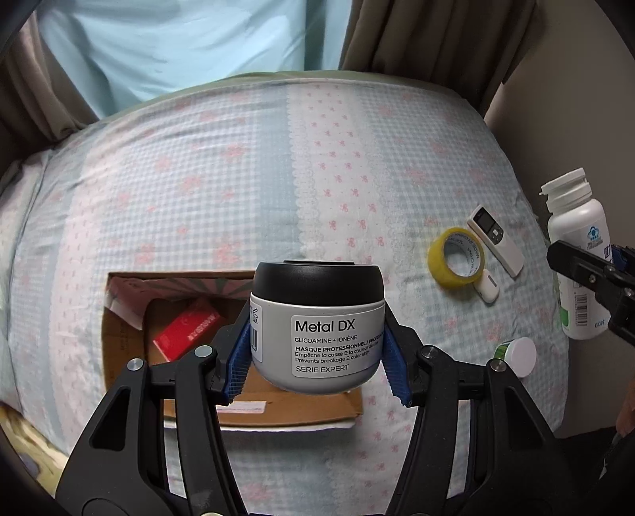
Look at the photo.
<question>How much distance lies between the white earbud case seen at (488, 287) and the red packet seen at (187, 330), point to point?
(A) 0.964 meters
(B) 0.487 meters</question>
<answer>B</answer>
<question>How much distance lies between the yellow tape roll seen at (456, 258) and the checked bedspread seen at (238, 179), point to point?
(A) 0.428 meters
(B) 0.937 meters
(C) 0.196 meters
(D) 0.089 meters</question>
<answer>A</answer>
<question>How much distance lies between the grey Metal DX jar seen at (317, 325) and the white remote seen at (496, 237), point to point?
(A) 0.256 meters
(B) 0.479 meters</question>
<answer>B</answer>
<question>How much distance lies between pixel (350, 106) and pixel (239, 226), point to point?
(A) 0.407 meters
(B) 1.576 meters
(C) 0.207 meters
(D) 0.801 meters</question>
<answer>A</answer>
<question>How much distance lies between pixel (384, 231) and pixel (113, 276), point to point?
(A) 0.197 meters
(B) 0.433 meters</question>
<answer>B</answer>
